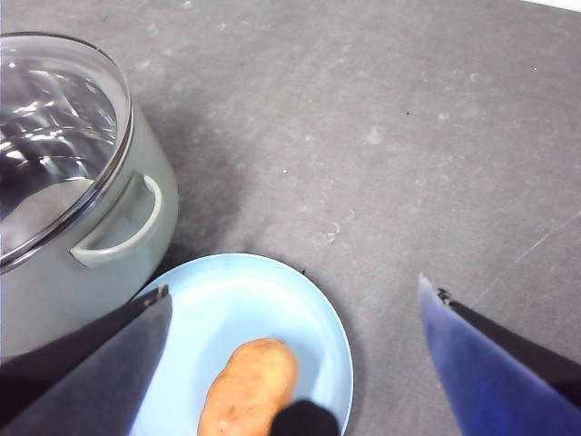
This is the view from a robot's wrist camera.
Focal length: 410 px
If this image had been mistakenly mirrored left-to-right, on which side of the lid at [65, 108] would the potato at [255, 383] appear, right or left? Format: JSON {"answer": "left"}
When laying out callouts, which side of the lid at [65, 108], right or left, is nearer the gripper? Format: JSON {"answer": "right"}
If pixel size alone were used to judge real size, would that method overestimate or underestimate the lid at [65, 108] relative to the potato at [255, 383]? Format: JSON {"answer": "underestimate"}
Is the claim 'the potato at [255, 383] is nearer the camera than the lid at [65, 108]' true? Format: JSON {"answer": "yes"}
